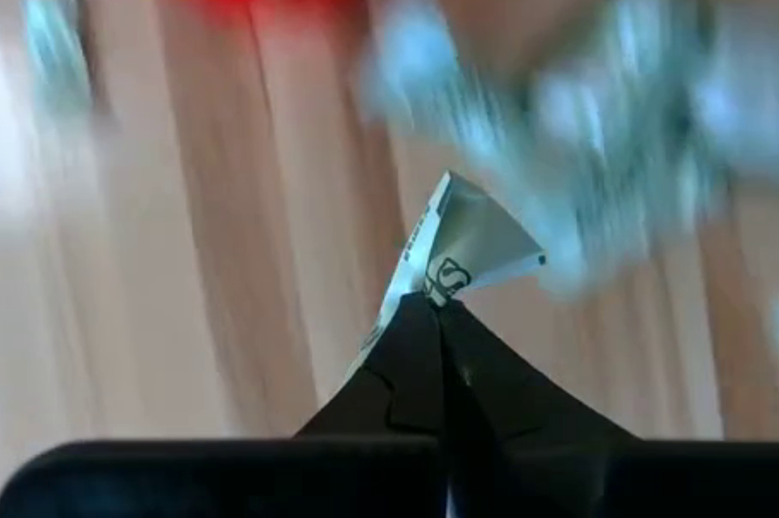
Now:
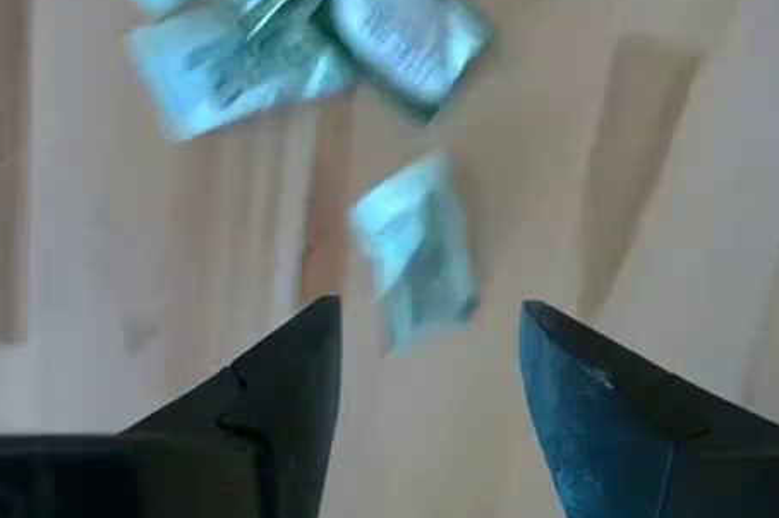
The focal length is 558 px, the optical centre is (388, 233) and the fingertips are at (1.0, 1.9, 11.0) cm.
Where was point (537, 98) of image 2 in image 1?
out of view
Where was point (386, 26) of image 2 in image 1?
[759, 112]
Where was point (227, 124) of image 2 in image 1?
[602, 282]
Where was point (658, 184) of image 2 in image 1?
out of view
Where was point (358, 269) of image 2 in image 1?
out of view
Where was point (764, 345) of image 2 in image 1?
out of view
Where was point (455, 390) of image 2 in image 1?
out of view
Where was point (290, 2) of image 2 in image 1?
[641, 134]
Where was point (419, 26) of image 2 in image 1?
out of view
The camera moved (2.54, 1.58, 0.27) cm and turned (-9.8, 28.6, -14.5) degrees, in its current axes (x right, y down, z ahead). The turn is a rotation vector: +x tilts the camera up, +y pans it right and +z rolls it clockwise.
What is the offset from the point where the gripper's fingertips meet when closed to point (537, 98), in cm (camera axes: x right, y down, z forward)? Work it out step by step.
In image 1: out of view, so can't triangulate
Estimated depth ≈ 18.4 cm
Right of the camera = (x − centre x) × depth ÷ focal length = (537 − 388) × 18.4 ÷ 558 = 4.9 cm
Down from the camera = (y − centre y) × depth ÷ focal length = (98 − 233) × 18.4 ÷ 558 = -4.5 cm
From the fingertips = (right, down, depth) − fingertips = (4.9, -4.5, 18.4) − (1.0, 1.9, 11.0) = (3.9, -6.4, 7.4) cm
Between the fingers? no
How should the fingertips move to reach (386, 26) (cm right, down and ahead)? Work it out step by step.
In image 1: (759, 112)
Lens distortion: small
With the camera's turn undone = (759, 112) rotated by (9.8, -28.6, 14.5) degrees = (471, 91)
Shift in x = 471 − 386 = 85 px
Pixels from centre = 471 − 388 = 83 px
Depth = (focal length × move right − pixels from centre × move ahead) ÷ shift = (558 × 2.54 − 83 × 0.27) ÷ 85 = (1417.32 − 22.41) ÷ 85 = 1394.91 ÷ 85 = 16.4 cm
Right of the camera = (x − centre x) × depth ÷ focal length = (386 − 388) × 16.4 ÷ 558 = -0.1 cm
Down from the camera = (y − centre y) × depth ÷ focal length = (26 − 233) × 16.4 ÷ 558 = -6.1 cm
From the fingertips = (right, down, depth) − fingertips = (-0.1, -6.1, 16.4) − (1.0, 1.9, 11.0) = (-1.1, -8.0, 5.4) cm
Between the fingers? no
